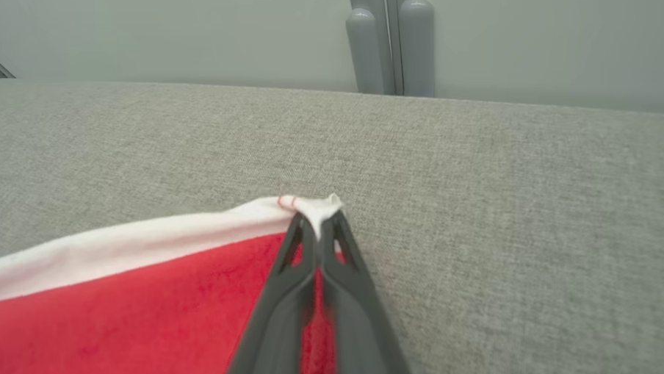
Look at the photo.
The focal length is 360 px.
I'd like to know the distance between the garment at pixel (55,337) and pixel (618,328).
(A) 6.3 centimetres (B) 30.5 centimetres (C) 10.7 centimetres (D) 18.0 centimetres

(D) 18.0 centimetres

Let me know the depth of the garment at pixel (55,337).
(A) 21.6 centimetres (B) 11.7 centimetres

(B) 11.7 centimetres

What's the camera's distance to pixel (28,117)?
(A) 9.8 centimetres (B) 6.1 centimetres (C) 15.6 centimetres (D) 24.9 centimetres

(D) 24.9 centimetres

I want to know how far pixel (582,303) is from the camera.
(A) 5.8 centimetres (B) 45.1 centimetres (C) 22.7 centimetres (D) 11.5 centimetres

(D) 11.5 centimetres

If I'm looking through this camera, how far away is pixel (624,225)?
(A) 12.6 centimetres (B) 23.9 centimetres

(A) 12.6 centimetres

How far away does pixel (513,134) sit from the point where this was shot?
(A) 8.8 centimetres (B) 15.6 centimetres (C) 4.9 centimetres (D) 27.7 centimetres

(B) 15.6 centimetres

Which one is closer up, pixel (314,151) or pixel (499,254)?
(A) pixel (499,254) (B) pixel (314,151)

(A) pixel (499,254)

